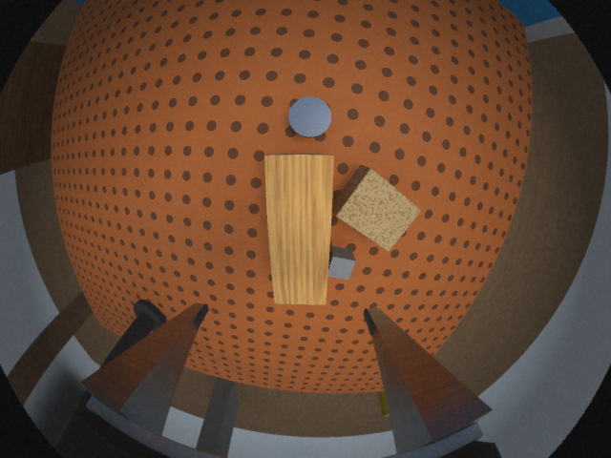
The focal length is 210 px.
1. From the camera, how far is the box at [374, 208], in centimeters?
21.2 cm
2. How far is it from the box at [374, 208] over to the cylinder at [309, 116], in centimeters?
12.1 cm
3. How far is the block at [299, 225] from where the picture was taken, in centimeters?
19.7 cm
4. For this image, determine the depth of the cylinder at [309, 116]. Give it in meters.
0.200 m
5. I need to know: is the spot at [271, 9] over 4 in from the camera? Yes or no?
yes
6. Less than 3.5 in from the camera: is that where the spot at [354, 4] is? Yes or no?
no
